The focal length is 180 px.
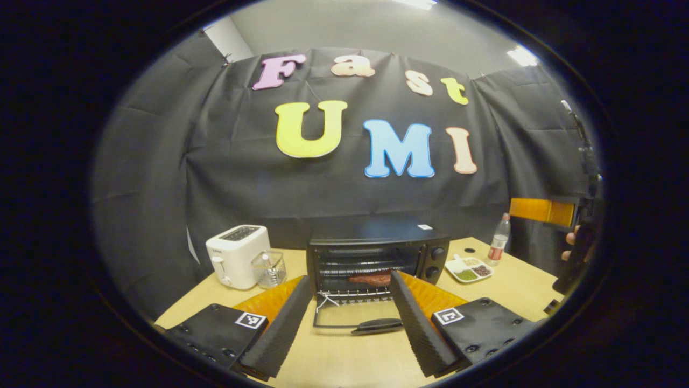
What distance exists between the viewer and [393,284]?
0.433 feet

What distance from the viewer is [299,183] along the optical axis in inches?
28.85

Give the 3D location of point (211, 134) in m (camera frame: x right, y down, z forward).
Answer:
(-0.693, -0.376, 0.637)

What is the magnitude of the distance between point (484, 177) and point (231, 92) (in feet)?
5.275

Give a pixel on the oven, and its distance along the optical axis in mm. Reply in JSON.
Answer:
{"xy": [377, 254], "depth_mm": 583}

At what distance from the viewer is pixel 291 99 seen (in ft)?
2.290

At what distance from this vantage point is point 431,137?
77.5 cm

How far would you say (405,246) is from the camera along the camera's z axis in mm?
368

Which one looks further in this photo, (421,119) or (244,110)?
(421,119)

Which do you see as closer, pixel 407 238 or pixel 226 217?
pixel 407 238

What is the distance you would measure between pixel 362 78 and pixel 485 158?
3.014 ft

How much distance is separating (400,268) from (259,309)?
0.489m

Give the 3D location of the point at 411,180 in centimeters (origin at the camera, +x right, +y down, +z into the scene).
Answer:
(32.2, -9.4, 77.9)

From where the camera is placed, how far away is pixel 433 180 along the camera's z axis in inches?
30.87

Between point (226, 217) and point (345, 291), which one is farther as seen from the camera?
point (226, 217)

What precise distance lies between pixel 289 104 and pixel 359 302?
3.091 ft

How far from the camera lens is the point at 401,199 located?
0.784 meters

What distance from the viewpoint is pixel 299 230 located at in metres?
0.764
